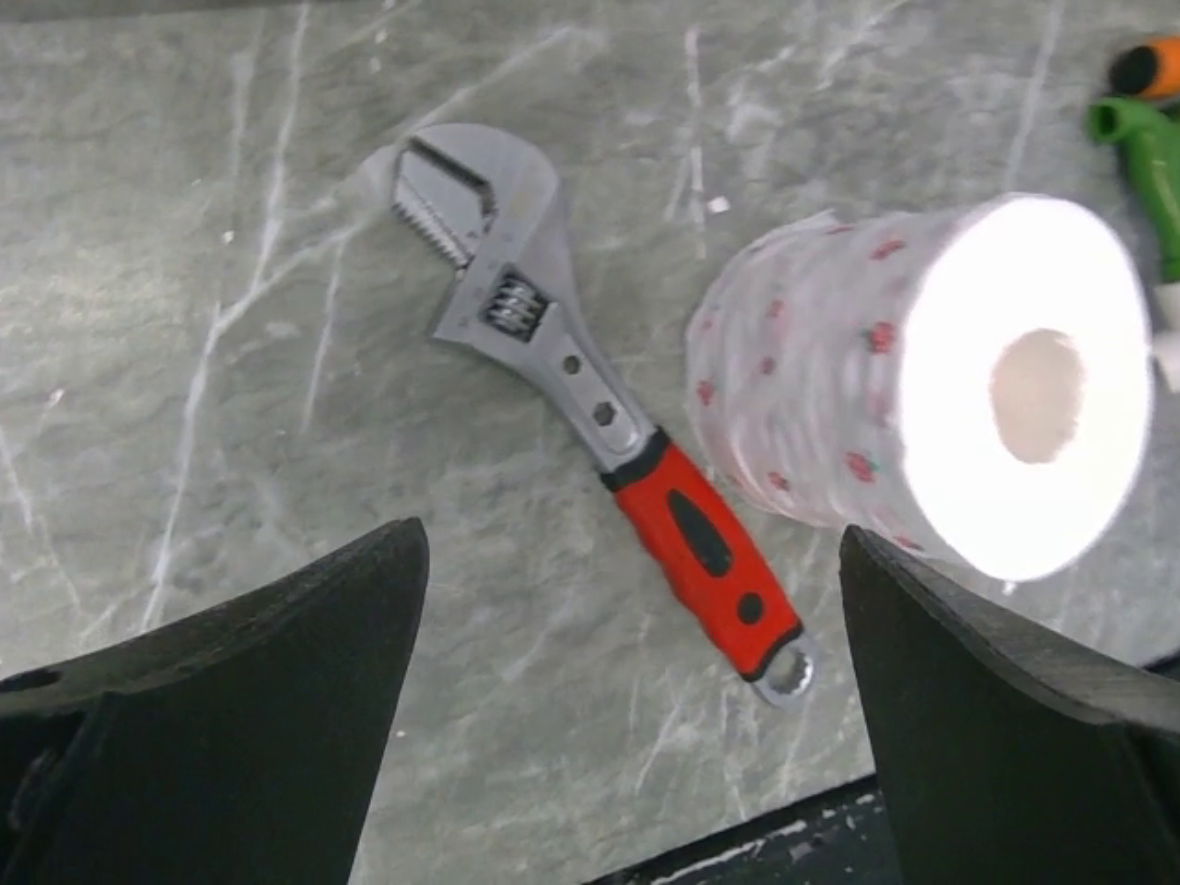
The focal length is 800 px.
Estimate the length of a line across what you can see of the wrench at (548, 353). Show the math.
Physical size ~ 18.7 cm
Opposite edges: (426, 128), (686, 607)
Apparent size = sqrt((686 - 426)**2 + (607 - 128)**2) = 545 px
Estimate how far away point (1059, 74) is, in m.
0.37
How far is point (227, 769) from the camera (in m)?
0.08
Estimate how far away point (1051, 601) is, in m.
0.42
